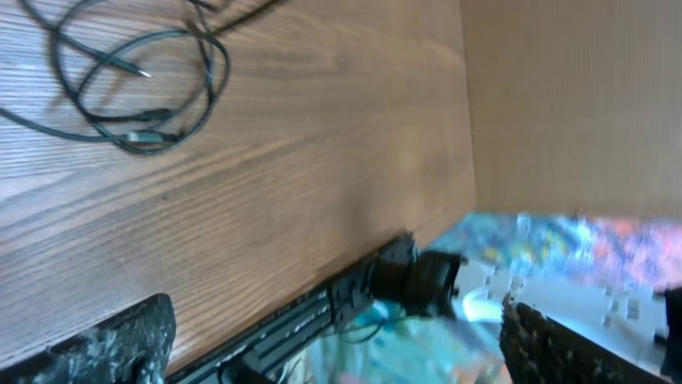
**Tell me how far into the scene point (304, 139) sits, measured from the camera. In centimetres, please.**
Approximately 46.8 cm.

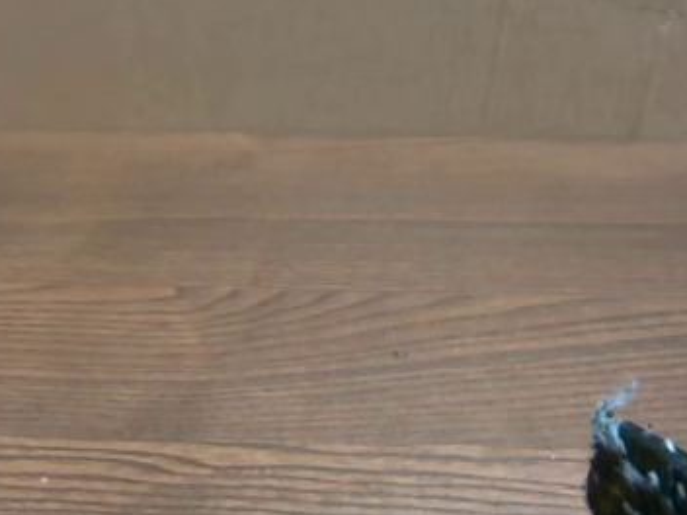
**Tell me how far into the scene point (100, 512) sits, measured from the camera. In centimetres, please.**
Approximately 26.8 cm.

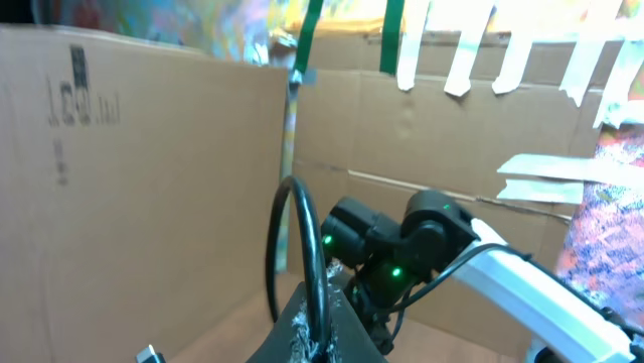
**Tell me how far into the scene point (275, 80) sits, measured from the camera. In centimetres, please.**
Approximately 99.4 cm.

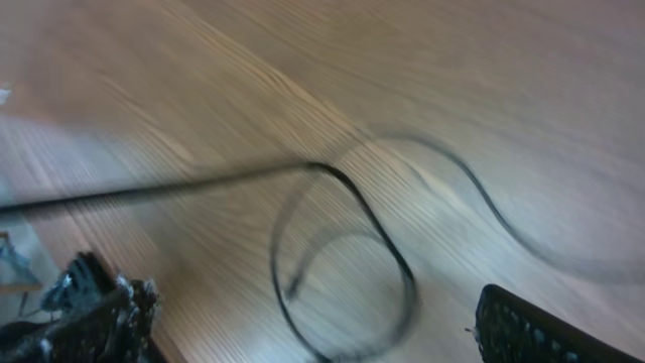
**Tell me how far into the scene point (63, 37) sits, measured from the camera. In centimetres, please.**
Approximately 59.6 cm.

